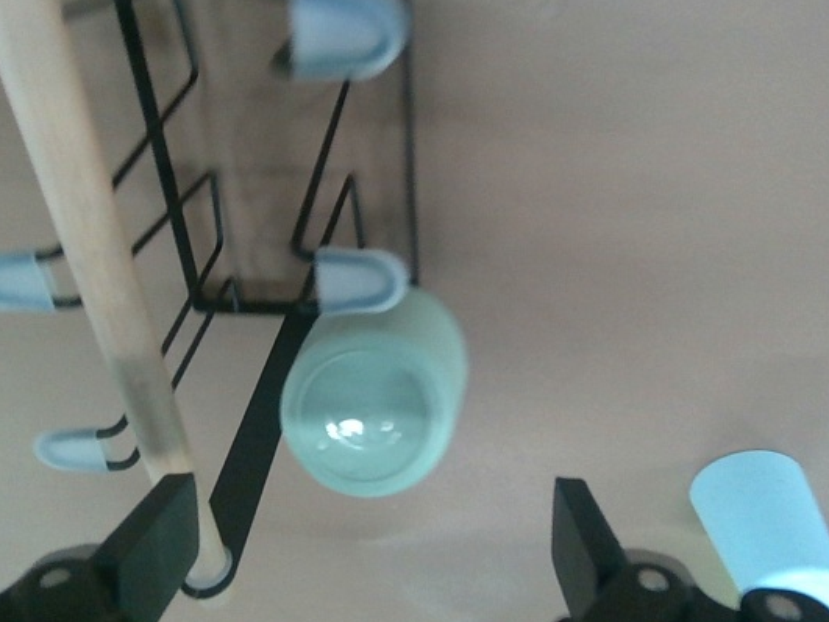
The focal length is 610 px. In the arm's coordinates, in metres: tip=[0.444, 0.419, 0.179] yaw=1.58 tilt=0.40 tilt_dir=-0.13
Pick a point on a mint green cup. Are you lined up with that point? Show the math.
Mint green cup: pixel (375, 394)
Where the gripper would land: (395, 391)
Gap right in the image ~ -0.006 m
Gap up in the image ~ -0.001 m
Image right, in the arm's axes = (cos(yaw), sin(yaw)) = (cos(1.58), sin(1.58)) = (-0.009, 1.000)
Image up, in the arm's axes = (-sin(yaw), cos(yaw)) = (-1.000, -0.009)
Move = gap right * image right + gap up * image up = -0.006 * (-0.009, 1.000) + (-0.001) * (-1.000, -0.009) = (0.001, -0.006) m
New position = tip + move = (0.444, 0.419) + (0.001, -0.006) = (0.445, 0.413) m
Length of the move = sqrt(0.001**2 + (-0.006)**2) = 0.006 m
Lined up (within 0.02 m)? 0.006 < 0.02, so yes
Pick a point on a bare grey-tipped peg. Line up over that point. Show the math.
Bare grey-tipped peg: pixel (361, 280)
Where the gripper would land: (395, 391)
Gap right in the image ~ -0.007 m
Gap up in the image ~ 0.048 m
Image right, in the arm's axes = (cos(yaw), sin(yaw)) = (cos(1.58), sin(1.58)) = (-0.009, 1.000)
Image up, in the arm's axes = (-sin(yaw), cos(yaw)) = (-1.000, -0.009)
Move = gap right * image right + gap up * image up = -0.007 * (-0.009, 1.000) + 0.048 * (-1.000, -0.009) = (-0.048, -0.007) m
New position = tip + move = (0.444, 0.419) + (-0.048, -0.007) = (0.396, 0.412) m
Length of the move = sqrt((-0.048)**2 + (-0.007)**2) = 0.049 m
Lined up to begin with (within 0.02 m)? 0.049 >= 0.02, so no
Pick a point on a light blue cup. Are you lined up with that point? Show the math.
Light blue cup: pixel (770, 532)
Where the gripper would land: (395, 391)
Gap right in the image ~ 0.216 m
Gap up in the image ~ -0.189 m
Image right, in the arm's axes = (cos(yaw), sin(yaw)) = (cos(1.58), sin(1.58)) = (-0.009, 1.000)
Image up, in the arm's axes = (-sin(yaw), cos(yaw)) = (-1.000, -0.009)
Move = gap right * image right + gap up * image up = 0.216 * (-0.009, 1.000) + (-0.189) * (-1.000, -0.009) = (0.187, 0.218) m
New position = tip + move = (0.444, 0.419) + (0.187, 0.218) = (0.631, 0.637) m
Length of the move = sqrt(0.187**2 + 0.218**2) = 0.287 m
Lined up (within 0.02 m)? 0.287 >= 0.02, so no
